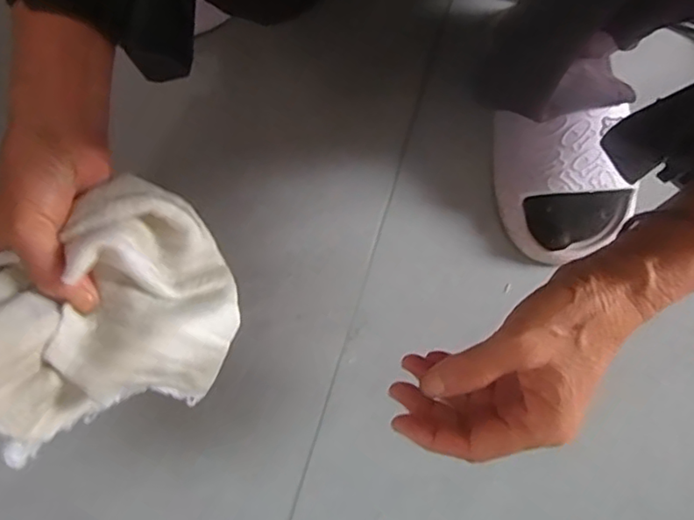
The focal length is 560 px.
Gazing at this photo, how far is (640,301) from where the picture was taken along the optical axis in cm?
27.3

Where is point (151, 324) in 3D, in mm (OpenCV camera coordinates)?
(-102, 33, 280)

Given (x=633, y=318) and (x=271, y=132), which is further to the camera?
(x=271, y=132)

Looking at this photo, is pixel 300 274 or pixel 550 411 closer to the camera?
pixel 550 411

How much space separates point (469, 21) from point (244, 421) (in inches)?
14.91

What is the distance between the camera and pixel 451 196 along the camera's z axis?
17.56 inches

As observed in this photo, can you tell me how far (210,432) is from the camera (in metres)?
0.372

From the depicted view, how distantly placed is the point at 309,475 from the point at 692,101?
306 millimetres

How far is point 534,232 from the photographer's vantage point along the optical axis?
0.425 m

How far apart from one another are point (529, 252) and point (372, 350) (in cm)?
13.8

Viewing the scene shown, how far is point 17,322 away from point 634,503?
40.1 centimetres

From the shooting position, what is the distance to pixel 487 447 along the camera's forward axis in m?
0.286

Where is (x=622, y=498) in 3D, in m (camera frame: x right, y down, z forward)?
(0.181, 0.160, 0.406)

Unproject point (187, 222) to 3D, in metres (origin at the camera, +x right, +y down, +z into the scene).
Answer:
(-0.088, -0.020, 0.297)

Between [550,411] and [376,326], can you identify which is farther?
[376,326]

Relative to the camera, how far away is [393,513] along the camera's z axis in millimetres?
374

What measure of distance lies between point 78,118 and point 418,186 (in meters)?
0.256

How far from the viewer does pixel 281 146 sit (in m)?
0.445

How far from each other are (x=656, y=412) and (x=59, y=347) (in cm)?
39.3

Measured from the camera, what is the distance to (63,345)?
0.877 ft

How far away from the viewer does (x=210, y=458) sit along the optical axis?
368 mm

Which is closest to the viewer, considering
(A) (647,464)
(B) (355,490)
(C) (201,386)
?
(C) (201,386)

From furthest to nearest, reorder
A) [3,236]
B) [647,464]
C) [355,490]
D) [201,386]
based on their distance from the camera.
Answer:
[647,464] > [355,490] > [201,386] > [3,236]
